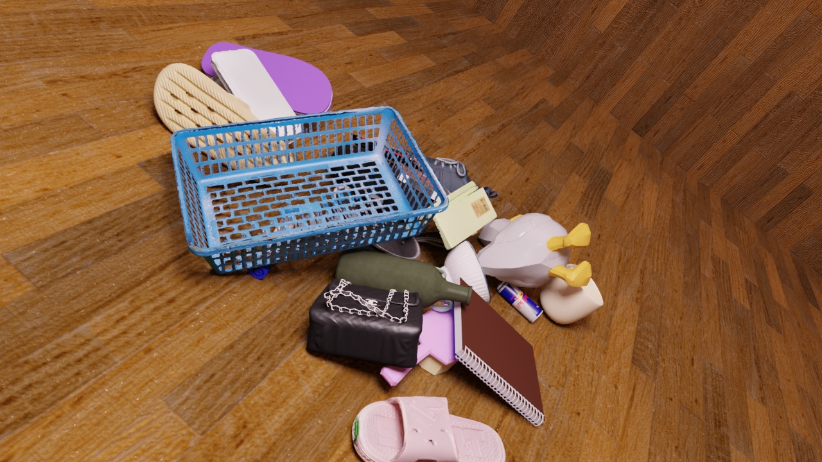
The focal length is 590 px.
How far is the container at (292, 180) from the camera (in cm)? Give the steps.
Edges: (179, 208), (431, 168)
Actual size across the view ~ 38.4 cm
Size in pixels = sqrt((431 - 179)**2 + (208 - 168)**2) = 255 px
Distance = focal length * actual size / size in pixels = 590 * 38.4 / 255 = 88.8 cm
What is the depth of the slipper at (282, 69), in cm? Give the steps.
Edges: (207, 49), (332, 102)
Actual size across the view ~ 27.1 cm
Size in pixels = sqrt((332 - 207)**2 + (102 - 49)**2) = 136 px
Distance = focal length * actual size / size in pixels = 590 * 27.1 / 136 = 117.6 cm
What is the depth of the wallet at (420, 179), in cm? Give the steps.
Edges: (388, 159), (450, 192)
Actual size across the view ~ 14.2 cm
Size in pixels = sqrt((450 - 388)**2 + (192 - 159)**2) = 70 px
Distance = focal length * actual size / size in pixels = 590 * 14.2 / 70 = 119.7 cm
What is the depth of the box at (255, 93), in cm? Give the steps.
Edges: (226, 50), (284, 136)
Actual size across the view ~ 18.8 cm
Size in pixels = sqrt((284 - 226)**2 + (136 - 50)**2) = 104 px
Distance = focal length * actual size / size in pixels = 590 * 18.8 / 104 = 106.7 cm
